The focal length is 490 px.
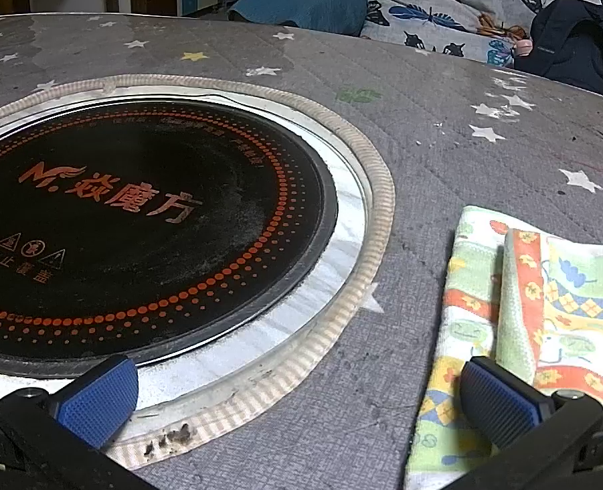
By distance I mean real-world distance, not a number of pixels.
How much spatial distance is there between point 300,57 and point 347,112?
11.6cm

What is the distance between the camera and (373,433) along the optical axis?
0.142 m

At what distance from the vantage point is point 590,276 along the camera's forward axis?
6.70 inches

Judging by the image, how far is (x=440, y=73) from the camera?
0.402 metres

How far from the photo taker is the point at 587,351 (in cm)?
14.0

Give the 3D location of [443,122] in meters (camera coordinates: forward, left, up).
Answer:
(0.320, -0.096, 0.083)

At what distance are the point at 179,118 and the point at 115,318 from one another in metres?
0.174

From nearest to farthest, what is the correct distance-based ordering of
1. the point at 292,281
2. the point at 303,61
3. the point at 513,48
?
the point at 292,281, the point at 303,61, the point at 513,48

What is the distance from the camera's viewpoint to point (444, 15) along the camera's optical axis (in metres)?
1.444

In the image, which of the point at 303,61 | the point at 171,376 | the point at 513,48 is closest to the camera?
the point at 171,376

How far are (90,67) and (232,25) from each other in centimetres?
17.2

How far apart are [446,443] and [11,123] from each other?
0.332m

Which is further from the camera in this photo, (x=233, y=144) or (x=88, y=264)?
(x=233, y=144)

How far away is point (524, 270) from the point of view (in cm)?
16.8

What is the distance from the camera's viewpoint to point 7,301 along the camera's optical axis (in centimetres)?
17.5

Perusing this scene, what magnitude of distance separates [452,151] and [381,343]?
16.0 centimetres

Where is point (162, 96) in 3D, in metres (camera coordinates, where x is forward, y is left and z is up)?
(0.335, 0.099, 0.107)

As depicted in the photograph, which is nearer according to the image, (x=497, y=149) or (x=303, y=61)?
(x=497, y=149)

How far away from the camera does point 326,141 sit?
291 mm

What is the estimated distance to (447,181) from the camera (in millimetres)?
258

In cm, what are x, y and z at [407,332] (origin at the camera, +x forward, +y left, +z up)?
(17.4, -3.8, -3.1)

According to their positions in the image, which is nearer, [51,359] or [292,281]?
[51,359]

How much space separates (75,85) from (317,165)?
21.8 cm
